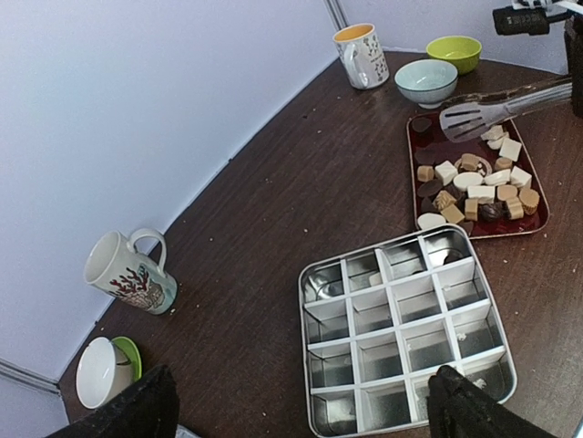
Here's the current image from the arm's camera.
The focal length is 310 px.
Operator: Quick one: gripper-relative move to the red tray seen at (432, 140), all three components?
A) left 0.198 metres, up 0.032 metres and forward 0.383 metres
B) right 0.198 metres, up 0.032 metres and forward 0.383 metres
C) left 0.198 metres, down 0.032 metres and forward 0.383 metres
D) right 0.198 metres, down 0.032 metres and forward 0.383 metres
Robot: B
Operator: Relative to my gripper, is the white divided box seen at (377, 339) on the left or the right?
A) left
B) right
Robot: B
Operator: How far does the TCP still need to travel forward to reach the level of the white divided box?
A) 0.137 metres
B) 0.245 metres
Robot: A
